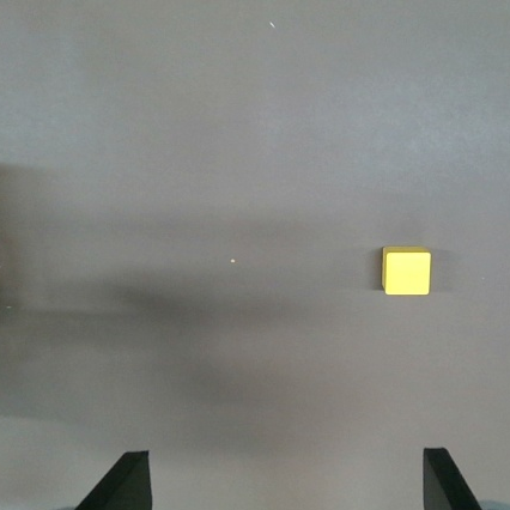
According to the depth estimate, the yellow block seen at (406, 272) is 529 millimetres from the camera.
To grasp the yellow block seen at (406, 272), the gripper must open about 53 millimetres.
